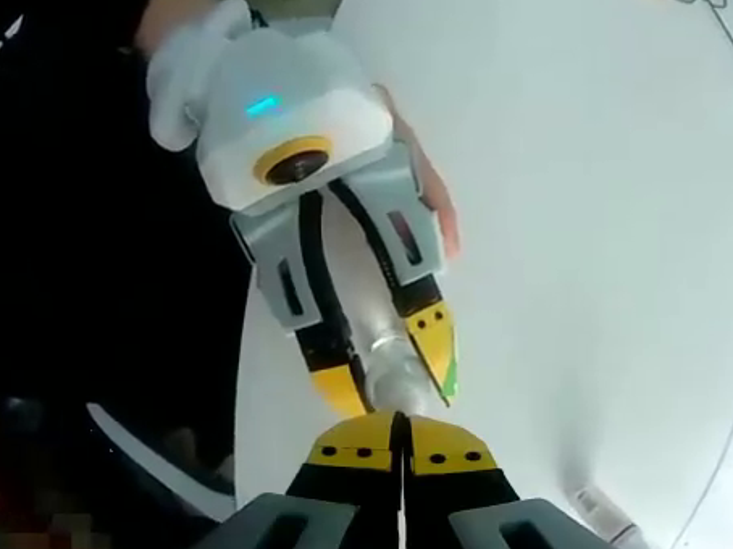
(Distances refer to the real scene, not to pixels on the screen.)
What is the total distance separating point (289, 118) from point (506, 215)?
176mm

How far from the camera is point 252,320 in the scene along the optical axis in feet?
0.745

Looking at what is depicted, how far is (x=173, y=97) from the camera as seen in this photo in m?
0.089

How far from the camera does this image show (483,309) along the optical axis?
221 mm

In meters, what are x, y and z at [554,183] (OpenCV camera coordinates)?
(0.136, -0.066, 0.217)

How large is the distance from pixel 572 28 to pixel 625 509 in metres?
0.493

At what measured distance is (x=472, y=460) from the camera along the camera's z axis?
0.252 ft

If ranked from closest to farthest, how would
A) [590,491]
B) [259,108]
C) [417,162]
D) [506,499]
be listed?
[506,499], [259,108], [417,162], [590,491]

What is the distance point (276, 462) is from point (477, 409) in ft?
0.510

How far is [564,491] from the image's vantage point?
22.1cm

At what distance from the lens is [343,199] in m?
0.162

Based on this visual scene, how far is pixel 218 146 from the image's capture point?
0.294 ft

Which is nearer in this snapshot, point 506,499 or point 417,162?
point 506,499

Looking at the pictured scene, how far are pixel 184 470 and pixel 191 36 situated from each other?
0.373m

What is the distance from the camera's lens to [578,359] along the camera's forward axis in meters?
0.219

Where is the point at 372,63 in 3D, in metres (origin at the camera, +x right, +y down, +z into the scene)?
(0.000, -0.155, 0.220)

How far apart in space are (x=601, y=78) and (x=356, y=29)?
217mm

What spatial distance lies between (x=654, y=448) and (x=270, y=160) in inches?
15.41

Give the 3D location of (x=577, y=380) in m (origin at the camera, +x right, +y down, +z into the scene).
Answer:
(0.158, 0.085, 0.219)

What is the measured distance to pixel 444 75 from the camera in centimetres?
21.8

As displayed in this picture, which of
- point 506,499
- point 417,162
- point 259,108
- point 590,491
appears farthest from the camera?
point 590,491

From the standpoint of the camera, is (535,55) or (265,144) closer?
(265,144)
